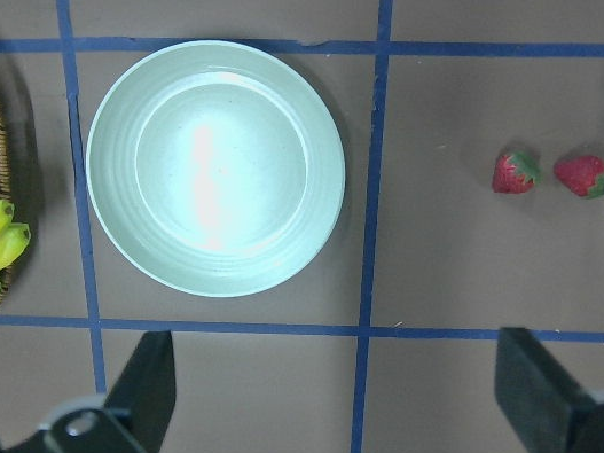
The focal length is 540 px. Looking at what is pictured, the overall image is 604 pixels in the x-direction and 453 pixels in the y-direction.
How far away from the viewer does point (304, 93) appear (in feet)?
1.279

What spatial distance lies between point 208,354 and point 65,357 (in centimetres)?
13.0

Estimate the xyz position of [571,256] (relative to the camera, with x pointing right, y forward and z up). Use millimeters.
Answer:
(222, 445, -24)

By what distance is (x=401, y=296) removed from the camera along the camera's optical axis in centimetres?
46.0

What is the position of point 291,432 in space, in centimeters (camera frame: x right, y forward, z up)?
(-1.0, 50.8, -19.3)

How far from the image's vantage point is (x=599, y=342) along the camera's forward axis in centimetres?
46.9

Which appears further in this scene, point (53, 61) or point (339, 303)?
point (339, 303)

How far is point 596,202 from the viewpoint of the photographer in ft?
1.410

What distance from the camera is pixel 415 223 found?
43.8 centimetres

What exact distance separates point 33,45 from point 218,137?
6.12 inches

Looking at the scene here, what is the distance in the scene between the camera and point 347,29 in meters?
0.391

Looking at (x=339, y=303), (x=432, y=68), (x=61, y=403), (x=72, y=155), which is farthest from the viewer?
(x=61, y=403)

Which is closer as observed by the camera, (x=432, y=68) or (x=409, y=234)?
(x=432, y=68)

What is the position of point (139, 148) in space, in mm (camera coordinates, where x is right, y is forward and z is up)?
(-127, 415, 61)

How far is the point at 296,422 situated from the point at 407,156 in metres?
0.266

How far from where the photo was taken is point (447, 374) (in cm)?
48.4

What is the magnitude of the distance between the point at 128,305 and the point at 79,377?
92mm

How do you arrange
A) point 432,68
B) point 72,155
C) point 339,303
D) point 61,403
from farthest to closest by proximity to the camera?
1. point 61,403
2. point 339,303
3. point 72,155
4. point 432,68

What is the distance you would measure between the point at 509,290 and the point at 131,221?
31.8cm

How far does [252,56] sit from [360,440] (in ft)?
1.177

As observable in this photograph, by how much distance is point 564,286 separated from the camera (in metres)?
0.454

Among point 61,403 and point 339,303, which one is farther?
point 61,403

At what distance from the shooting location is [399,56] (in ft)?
1.301
